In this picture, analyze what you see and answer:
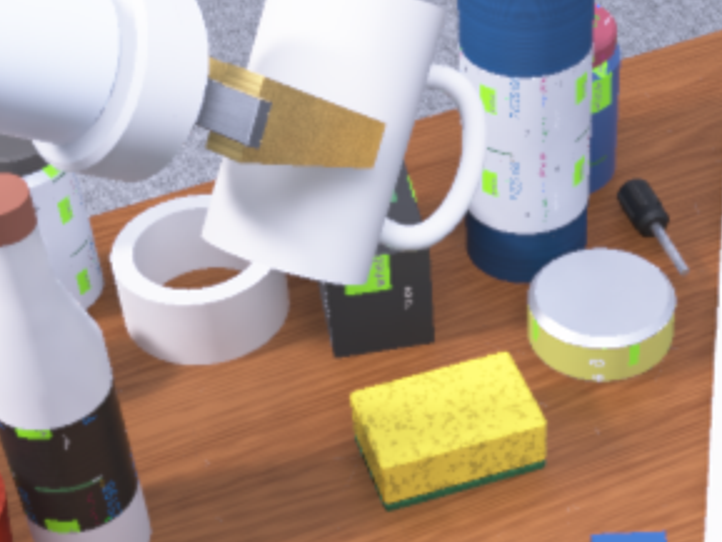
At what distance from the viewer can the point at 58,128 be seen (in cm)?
53.1

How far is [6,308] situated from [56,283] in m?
0.026

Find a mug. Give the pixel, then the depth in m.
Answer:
[358,73], 0.592 m

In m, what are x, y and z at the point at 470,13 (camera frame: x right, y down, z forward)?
(0.060, -0.139, 0.887)

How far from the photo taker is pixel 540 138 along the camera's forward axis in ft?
3.023

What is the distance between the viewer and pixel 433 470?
850 mm

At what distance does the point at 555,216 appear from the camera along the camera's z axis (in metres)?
0.961

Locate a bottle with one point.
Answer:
[528,51]

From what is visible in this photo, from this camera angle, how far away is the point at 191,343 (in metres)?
0.947

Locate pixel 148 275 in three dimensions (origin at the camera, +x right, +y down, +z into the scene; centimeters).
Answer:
(-12.9, 0.3, 99.9)

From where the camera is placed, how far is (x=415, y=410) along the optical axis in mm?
865

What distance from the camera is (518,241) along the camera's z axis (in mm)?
971

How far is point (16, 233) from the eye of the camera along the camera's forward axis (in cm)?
71.1
